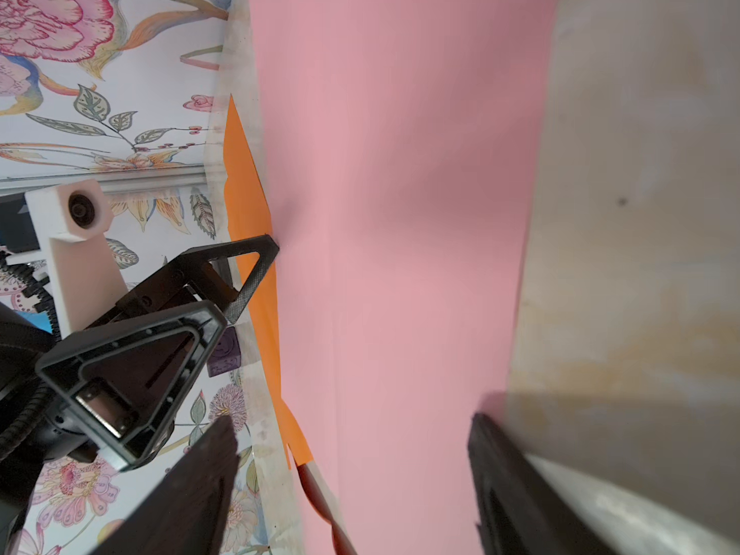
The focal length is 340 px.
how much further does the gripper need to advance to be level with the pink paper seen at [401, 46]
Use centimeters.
5cm
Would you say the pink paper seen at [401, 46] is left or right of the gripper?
Right
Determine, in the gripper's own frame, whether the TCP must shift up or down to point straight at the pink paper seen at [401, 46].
Up
